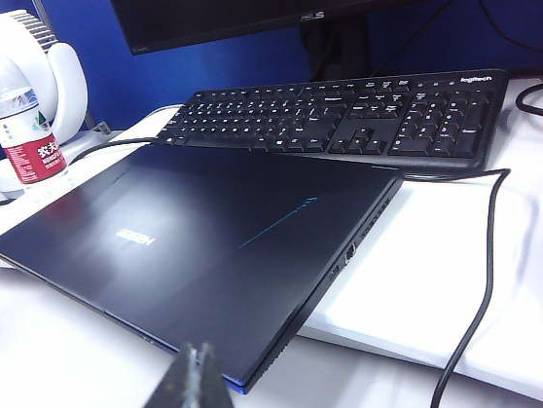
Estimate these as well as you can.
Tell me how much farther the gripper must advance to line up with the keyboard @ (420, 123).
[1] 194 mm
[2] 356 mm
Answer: 2
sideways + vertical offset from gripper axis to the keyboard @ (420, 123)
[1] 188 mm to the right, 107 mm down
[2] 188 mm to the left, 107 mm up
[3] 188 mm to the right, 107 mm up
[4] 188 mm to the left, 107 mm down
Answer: 1
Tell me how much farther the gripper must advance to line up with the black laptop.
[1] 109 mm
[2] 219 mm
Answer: 2
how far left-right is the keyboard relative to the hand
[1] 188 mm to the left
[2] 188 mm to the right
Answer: 2
